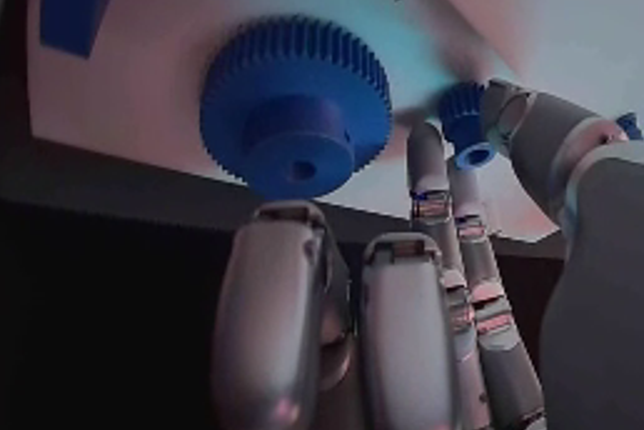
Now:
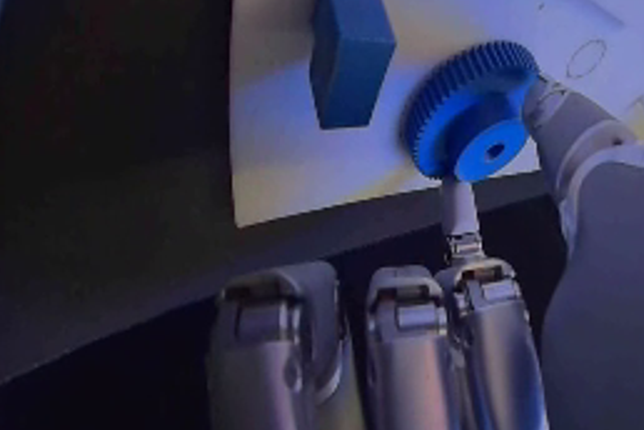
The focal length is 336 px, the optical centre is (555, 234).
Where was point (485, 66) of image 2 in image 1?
[309, 51]
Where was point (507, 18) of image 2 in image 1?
out of view
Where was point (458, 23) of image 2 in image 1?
out of view
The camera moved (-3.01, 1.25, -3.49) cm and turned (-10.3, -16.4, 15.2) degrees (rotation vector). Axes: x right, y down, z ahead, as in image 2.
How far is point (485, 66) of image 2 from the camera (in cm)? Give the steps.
Match in image 1: (309, 51)
Lens distortion: too large to triangulate
Depth by eye: about 11.3 cm
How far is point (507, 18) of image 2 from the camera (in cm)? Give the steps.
Match in image 1: out of view, so can't triangulate
Depth by eye: about 11.1 cm
